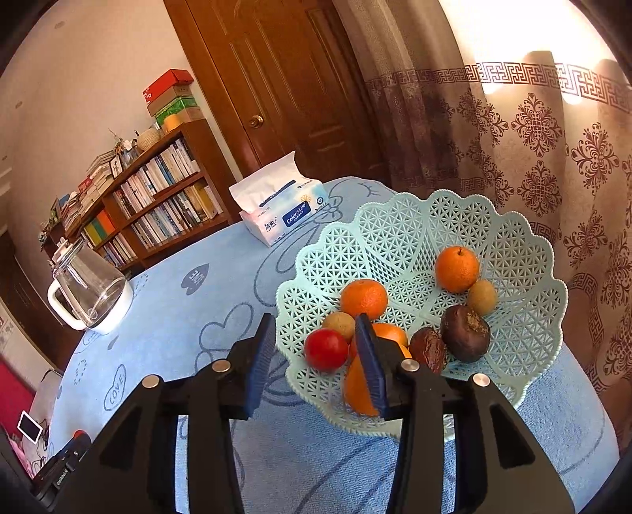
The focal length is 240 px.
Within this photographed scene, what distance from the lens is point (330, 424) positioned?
0.475 ft

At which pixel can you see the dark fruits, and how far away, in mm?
[464, 332], 130 mm

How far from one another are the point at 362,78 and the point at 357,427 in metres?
1.325

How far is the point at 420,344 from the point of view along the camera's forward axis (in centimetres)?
13.2

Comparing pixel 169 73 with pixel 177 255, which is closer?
pixel 177 255

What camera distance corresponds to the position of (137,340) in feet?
0.989

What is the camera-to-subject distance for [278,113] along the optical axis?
1085 mm

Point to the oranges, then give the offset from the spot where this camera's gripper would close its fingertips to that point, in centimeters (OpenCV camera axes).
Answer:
[363, 298], offset (3.8, -0.6, 5.4)

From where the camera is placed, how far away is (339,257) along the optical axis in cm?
23.5

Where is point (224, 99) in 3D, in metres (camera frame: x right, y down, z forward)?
(-0.474, -0.852, 1.027)

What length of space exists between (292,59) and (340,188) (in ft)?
3.286

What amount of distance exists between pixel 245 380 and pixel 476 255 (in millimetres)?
213

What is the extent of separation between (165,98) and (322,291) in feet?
4.287

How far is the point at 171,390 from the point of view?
0.215 ft

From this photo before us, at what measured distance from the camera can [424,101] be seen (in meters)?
0.626

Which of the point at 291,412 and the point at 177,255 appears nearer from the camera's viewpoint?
the point at 291,412

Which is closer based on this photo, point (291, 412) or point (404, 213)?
point (291, 412)

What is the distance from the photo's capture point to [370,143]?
1.149m

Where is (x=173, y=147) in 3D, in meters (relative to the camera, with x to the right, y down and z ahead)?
(-0.726, -0.579, 1.016)
